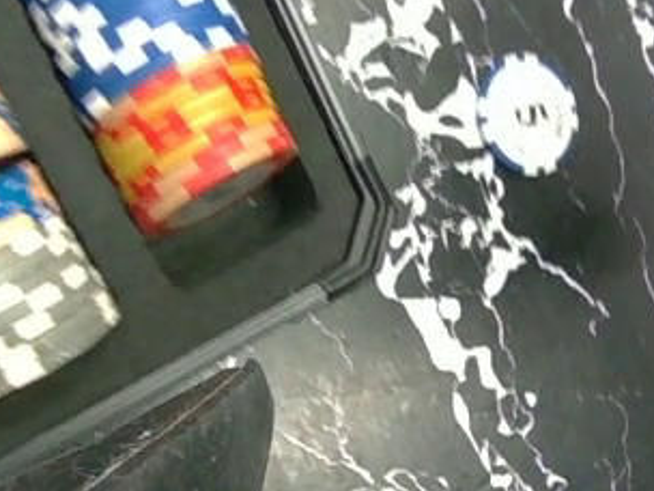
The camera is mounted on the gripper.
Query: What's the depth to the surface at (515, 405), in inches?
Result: 11.8 in.
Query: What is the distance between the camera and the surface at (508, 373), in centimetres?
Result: 30.1 cm.
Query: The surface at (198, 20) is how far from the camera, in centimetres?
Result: 19.9 cm.
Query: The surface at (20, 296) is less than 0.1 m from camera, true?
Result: Nope.
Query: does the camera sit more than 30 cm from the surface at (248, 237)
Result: Nope.
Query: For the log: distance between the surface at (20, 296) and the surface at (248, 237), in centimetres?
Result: 5.4 cm.
